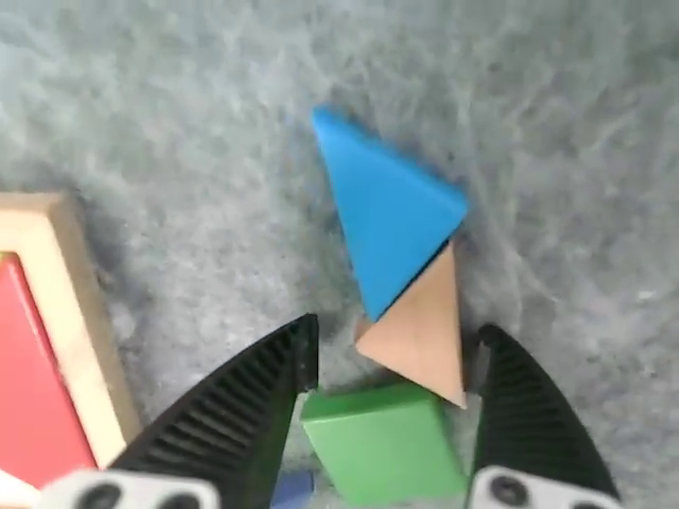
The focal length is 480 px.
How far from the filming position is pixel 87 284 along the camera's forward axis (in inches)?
4.32

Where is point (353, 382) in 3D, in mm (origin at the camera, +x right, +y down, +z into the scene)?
(5, 35, 127)

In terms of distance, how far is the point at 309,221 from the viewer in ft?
0.34

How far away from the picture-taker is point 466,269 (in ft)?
0.36

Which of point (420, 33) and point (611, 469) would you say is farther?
point (611, 469)

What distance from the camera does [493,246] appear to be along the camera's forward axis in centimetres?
10.5

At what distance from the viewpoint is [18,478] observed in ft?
0.46

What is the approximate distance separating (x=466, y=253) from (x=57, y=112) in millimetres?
89

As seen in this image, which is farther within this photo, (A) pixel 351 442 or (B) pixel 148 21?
(A) pixel 351 442

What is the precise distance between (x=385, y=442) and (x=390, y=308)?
0.131 ft

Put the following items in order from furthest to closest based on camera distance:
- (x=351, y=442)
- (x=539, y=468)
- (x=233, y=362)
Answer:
(x=351, y=442), (x=233, y=362), (x=539, y=468)

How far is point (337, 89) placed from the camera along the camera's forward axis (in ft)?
0.30

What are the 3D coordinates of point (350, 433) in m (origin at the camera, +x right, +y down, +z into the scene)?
(0.004, 0.047, 0.124)

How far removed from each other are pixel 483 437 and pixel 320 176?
0.06m

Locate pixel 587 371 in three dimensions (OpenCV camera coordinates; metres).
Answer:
(0.063, 0.031, 0.121)

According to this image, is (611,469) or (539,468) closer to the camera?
(539,468)

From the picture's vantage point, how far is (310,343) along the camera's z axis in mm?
109

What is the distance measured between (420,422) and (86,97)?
0.10 metres

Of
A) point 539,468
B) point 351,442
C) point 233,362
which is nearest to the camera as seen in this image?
point 539,468

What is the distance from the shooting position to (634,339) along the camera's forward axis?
0.12m

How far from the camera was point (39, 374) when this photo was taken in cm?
11.7

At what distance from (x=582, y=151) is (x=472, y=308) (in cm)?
4.1
